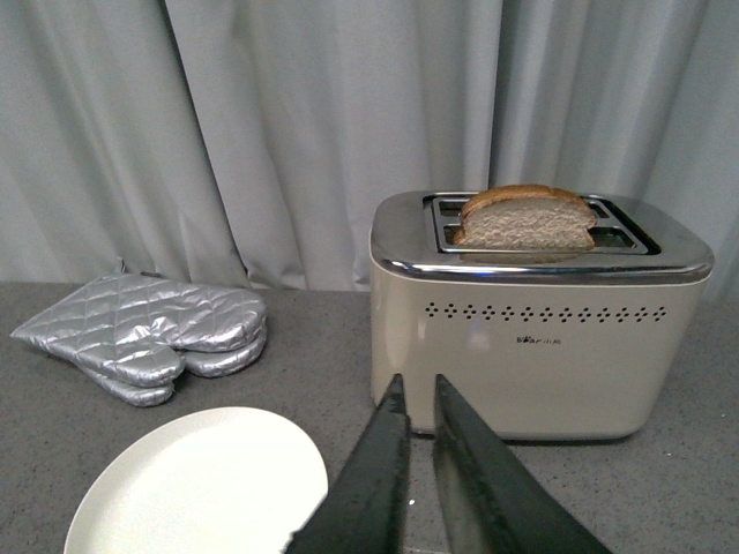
Does the bread measure less than 8 cm from side to side? Answer: yes
Could you tell me how long the bread is in the real world? Answer: approx. 9.5 cm
Q: distance between the bread located at (528, 221) and the toaster located at (537, 335)? Answer: approx. 8.4 cm
Quick one: depth of the plate? Answer: approx. 37.8 cm
